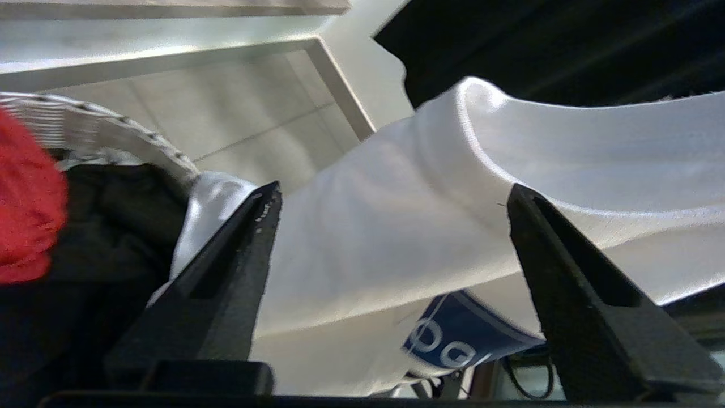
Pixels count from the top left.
From where the picture was taken, point (115, 219) is about 451 mm away.
From where the picture was taken, point (190, 232) is about 452 mm away.
From where the picture was taken, point (497, 75) is about 649 mm away.
From where the picture was taken, point (173, 246) is about 470 mm away.
From where the picture was taken, point (227, 206) is about 453 mm away.
The Euclidean distance from point (190, 232) to point (227, 206) measures 55 mm.
